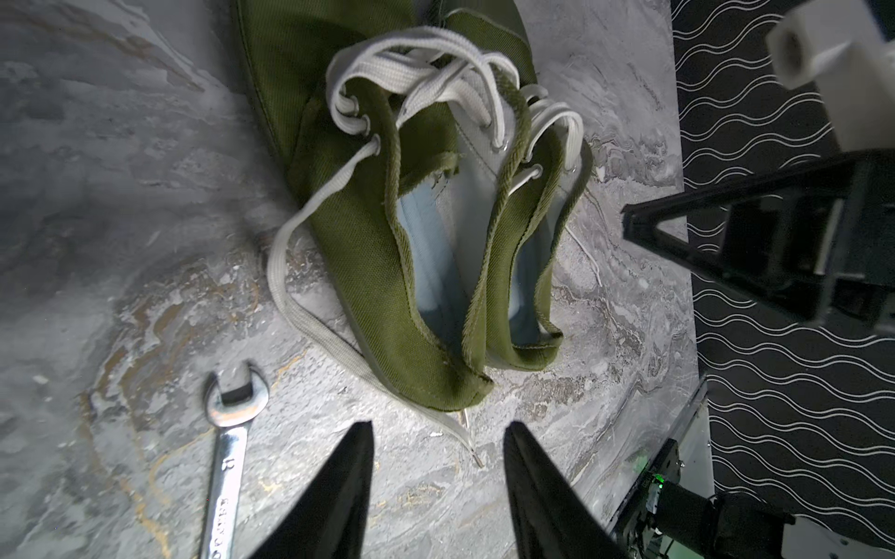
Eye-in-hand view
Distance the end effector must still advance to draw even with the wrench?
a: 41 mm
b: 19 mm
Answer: a
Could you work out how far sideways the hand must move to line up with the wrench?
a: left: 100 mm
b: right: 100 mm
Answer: a
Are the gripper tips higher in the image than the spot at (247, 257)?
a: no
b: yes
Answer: a
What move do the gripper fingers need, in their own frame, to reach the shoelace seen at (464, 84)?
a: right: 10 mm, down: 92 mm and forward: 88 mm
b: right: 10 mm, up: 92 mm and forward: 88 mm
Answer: b
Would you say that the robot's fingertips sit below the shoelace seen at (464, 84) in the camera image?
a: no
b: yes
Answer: b
